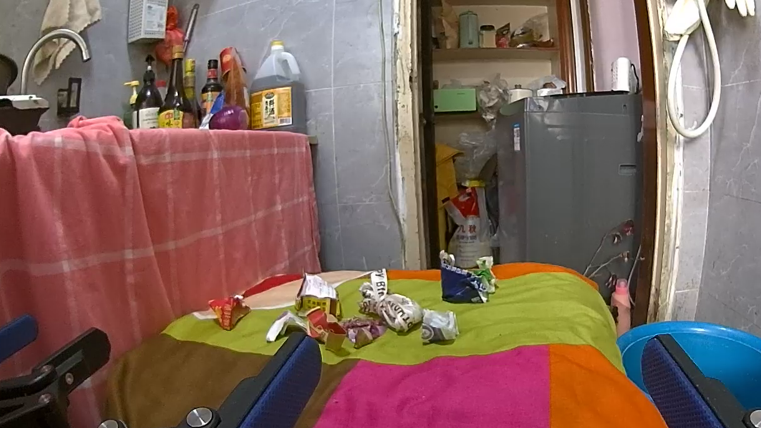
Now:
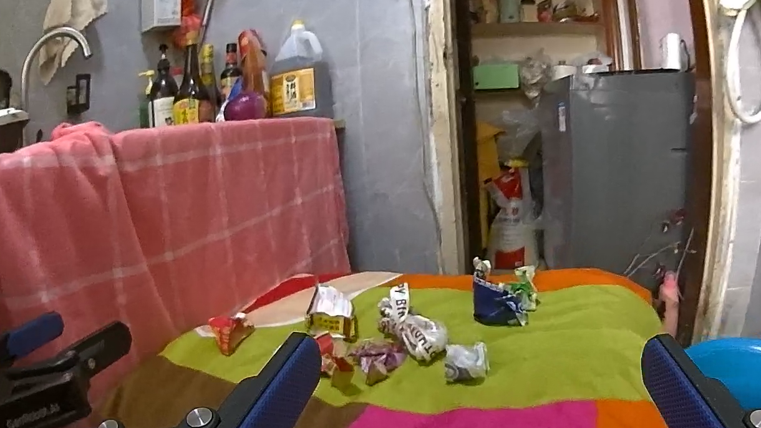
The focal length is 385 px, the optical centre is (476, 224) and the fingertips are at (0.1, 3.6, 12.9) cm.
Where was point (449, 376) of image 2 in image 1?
[425, 337]
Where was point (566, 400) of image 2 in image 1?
[523, 346]
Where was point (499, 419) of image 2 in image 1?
[471, 363]
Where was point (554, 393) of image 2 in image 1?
[513, 342]
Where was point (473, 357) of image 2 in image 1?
[445, 320]
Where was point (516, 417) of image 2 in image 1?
[484, 360]
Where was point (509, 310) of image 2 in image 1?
[473, 289]
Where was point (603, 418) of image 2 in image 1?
[554, 357]
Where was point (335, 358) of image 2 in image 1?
[329, 325]
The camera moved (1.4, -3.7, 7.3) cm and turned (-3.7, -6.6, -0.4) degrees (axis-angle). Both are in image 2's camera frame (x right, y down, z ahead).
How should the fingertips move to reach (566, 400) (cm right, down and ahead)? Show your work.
Same point in image 1: (523, 346)
Lens distortion: too large to triangulate
Depth by eye: about 24.3 cm
Right of the camera: about 6.3 cm
Down from the camera: about 12.3 cm
From the fingertips = (right, down, depth) - fingertips = (6.3, 12.3, 24.3) - (0.1, 3.6, 12.9) = (6.2, 8.7, 11.4) cm
Between the fingers? no
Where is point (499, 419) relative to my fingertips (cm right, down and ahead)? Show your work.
Same point in image 1: (471, 363)
Lens distortion: too large to triangulate
Depth by eye: about 23.6 cm
Right of the camera: about 1.6 cm
Down from the camera: about 13.2 cm
From the fingertips = (right, down, depth) - fingertips = (1.6, 13.2, 23.6) - (0.1, 3.6, 12.9) = (1.5, 9.6, 10.7) cm
Between the fingers? no
